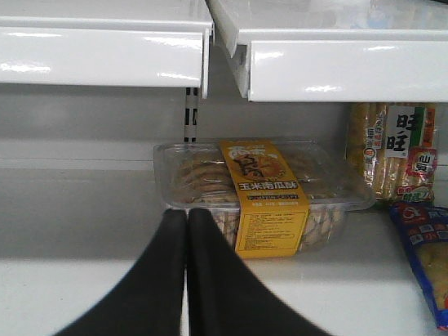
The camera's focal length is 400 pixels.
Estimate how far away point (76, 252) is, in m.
0.479
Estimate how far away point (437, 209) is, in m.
0.515
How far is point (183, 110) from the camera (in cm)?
60.7
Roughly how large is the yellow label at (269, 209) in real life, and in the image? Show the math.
Real size ~ 15.4 cm
Opposite edges: (259, 140), (277, 256)
Size in the image = sqrt((277 - 259)**2 + (256 - 140)**2) = 117 px
